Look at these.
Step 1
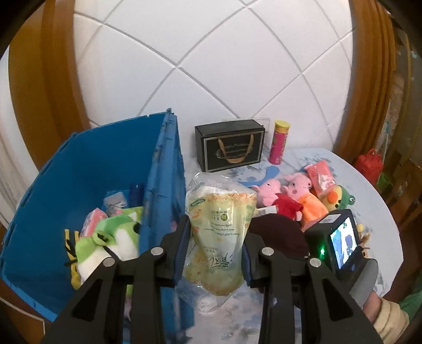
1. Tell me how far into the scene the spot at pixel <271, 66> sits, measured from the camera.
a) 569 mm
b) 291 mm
a
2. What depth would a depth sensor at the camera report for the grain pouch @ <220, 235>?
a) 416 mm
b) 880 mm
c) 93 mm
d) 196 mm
c
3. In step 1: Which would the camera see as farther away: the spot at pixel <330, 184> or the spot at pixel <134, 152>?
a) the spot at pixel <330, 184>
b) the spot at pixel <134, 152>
b
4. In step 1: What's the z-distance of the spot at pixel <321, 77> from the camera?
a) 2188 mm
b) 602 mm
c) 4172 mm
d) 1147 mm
b
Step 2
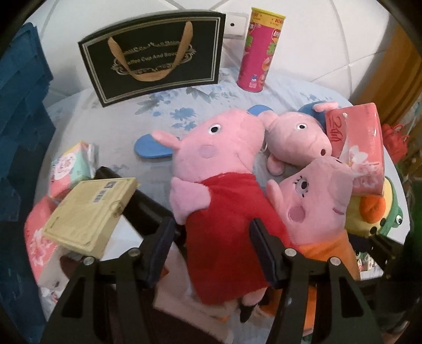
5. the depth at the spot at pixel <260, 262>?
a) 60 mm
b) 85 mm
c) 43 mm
b
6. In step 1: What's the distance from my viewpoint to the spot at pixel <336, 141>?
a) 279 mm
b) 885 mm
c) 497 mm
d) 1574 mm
b
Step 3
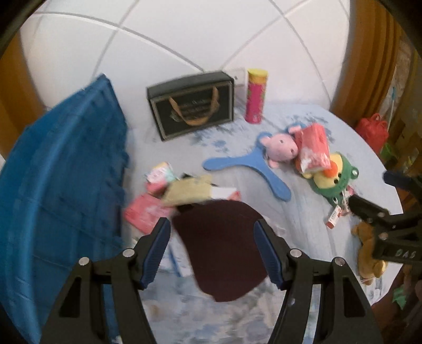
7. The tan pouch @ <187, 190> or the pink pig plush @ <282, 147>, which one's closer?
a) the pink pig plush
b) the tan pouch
b
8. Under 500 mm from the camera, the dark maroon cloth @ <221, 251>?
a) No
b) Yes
b
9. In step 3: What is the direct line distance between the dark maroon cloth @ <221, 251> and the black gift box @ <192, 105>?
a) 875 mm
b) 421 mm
b
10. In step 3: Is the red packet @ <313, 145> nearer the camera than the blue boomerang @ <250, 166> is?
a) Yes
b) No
a
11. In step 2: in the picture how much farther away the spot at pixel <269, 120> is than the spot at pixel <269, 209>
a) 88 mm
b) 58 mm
a
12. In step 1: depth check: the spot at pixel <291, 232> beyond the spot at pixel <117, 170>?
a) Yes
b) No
b
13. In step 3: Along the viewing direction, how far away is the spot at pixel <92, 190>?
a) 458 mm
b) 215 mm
b
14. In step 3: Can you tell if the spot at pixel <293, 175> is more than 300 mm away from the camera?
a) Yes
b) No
a
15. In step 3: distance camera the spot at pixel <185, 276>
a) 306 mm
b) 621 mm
a
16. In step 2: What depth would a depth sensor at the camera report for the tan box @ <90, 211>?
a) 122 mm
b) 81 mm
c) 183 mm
a
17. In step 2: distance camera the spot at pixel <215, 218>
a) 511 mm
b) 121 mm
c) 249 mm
b
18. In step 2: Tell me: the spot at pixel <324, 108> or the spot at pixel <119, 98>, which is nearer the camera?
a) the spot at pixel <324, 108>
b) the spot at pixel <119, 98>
a
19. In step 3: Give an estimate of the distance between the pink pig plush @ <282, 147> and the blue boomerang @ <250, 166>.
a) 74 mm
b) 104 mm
b
